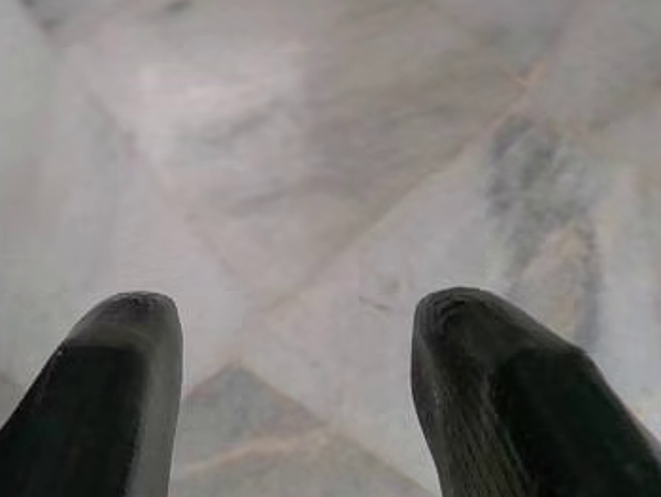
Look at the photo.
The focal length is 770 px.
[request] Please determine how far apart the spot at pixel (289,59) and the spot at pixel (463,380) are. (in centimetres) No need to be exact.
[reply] 74
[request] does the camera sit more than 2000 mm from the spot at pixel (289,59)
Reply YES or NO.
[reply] NO
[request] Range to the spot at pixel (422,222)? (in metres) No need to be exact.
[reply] 0.69
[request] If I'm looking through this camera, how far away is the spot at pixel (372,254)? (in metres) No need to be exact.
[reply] 0.69
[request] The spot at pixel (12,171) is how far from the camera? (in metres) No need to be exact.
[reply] 0.78
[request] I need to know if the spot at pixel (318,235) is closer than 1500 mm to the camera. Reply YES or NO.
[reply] YES
